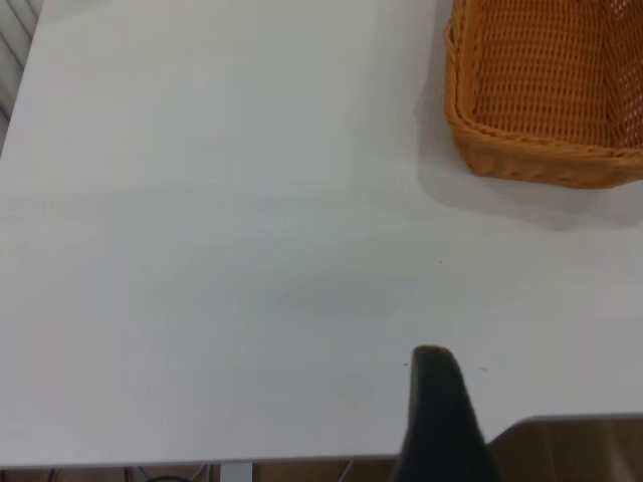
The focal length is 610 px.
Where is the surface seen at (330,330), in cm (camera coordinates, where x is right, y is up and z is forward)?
(0.1, -6.7, 49.7)

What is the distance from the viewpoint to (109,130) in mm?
587

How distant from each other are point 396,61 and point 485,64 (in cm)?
8.7

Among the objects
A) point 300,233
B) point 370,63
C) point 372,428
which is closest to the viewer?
point 372,428

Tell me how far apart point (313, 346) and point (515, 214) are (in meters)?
0.21

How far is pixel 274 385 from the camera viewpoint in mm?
478

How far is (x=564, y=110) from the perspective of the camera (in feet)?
1.91

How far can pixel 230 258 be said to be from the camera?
52.7 cm

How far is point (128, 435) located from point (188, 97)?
0.32m

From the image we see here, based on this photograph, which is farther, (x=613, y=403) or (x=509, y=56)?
(x=509, y=56)

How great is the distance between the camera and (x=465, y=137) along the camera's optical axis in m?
0.47

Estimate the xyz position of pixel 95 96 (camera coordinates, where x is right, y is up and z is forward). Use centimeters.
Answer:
(-22.6, 14.8, 60.5)

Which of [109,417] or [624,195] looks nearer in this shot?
[109,417]

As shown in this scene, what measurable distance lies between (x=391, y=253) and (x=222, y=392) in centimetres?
18.0

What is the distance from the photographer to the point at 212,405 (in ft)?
1.55

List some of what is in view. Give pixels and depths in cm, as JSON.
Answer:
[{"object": "brown basket", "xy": [548, 95], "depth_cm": 59.0}]

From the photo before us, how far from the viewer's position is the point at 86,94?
0.61 metres

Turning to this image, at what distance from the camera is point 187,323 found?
501 millimetres
